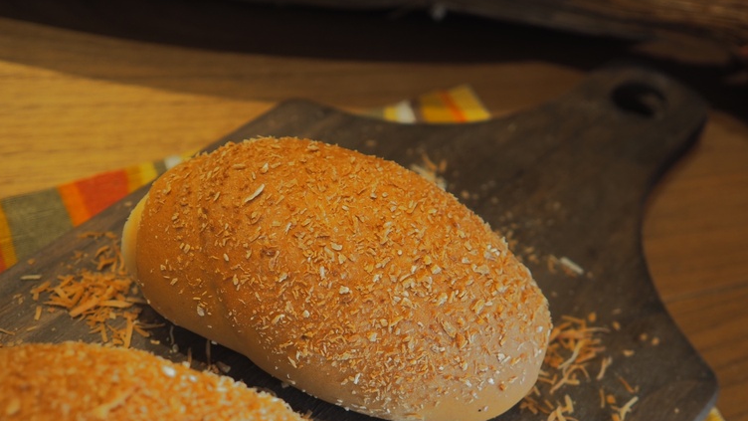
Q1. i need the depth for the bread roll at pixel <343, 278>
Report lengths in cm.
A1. About 30.7 cm.

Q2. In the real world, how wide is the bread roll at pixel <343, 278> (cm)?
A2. About 7.3 cm.

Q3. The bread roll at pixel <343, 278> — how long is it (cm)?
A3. About 13.0 cm.

